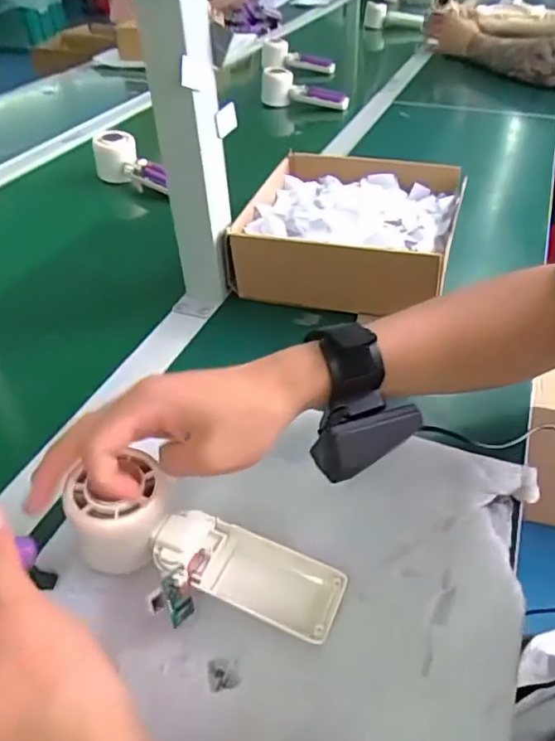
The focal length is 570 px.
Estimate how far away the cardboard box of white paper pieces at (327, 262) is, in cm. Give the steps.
Edges: (227, 235), (452, 235)
True span ≈ 23.7 cm
Apparent span = 452 − 227 = 225 px
Depth = focal length × true span ÷ apparent span = 570 × 23.7 ÷ 225 = 60.0 cm
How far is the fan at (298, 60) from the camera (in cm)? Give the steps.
Edges: (261, 55), (335, 63)
True span ≈ 16.5 cm
Apparent span = √((335 − 261)² + (63 − 55)²) = 74 px
Depth = focal length × true span ÷ apparent span = 570 × 16.5 ÷ 74 = 127.1 cm
